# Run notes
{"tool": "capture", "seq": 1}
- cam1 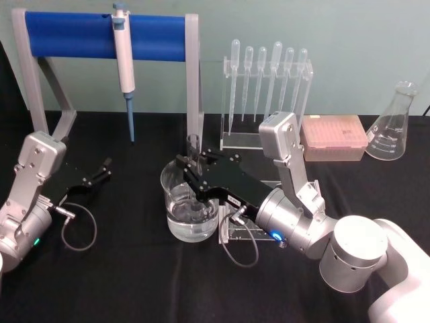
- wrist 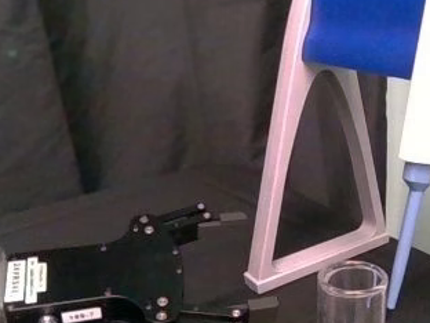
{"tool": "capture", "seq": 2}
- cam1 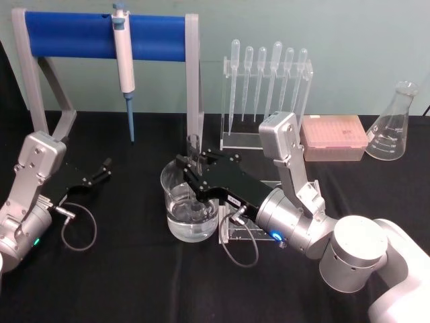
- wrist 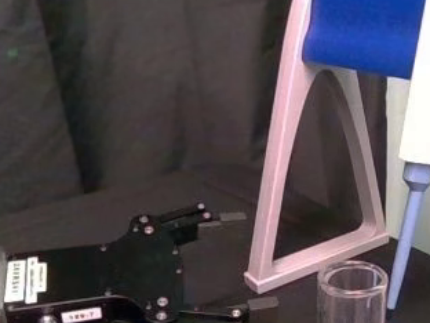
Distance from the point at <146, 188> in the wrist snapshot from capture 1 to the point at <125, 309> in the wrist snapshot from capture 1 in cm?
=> ~45.9 centimeters
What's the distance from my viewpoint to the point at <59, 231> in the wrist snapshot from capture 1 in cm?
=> Roughly 67.7 centimeters from the viewpoint.
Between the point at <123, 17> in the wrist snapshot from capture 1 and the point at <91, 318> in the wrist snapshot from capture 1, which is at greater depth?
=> The point at <123, 17> in the wrist snapshot from capture 1 is the more distant one.
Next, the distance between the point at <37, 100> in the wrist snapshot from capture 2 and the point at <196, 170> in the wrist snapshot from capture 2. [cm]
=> They're about 23.5 centimeters apart.
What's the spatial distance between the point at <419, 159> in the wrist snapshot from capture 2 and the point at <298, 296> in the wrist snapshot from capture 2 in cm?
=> It comes to 22.8 centimeters.
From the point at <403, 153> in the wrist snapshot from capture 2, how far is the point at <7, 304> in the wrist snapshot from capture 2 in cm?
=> I'd say 23.8 centimeters.
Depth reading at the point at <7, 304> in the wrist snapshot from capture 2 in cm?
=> Somewhere near 31.1 centimeters.
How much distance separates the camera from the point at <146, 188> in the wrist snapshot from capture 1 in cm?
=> I'd say 77.8 centimeters.
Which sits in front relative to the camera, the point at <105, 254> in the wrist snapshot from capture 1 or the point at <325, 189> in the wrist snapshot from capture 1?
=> The point at <105, 254> in the wrist snapshot from capture 1.
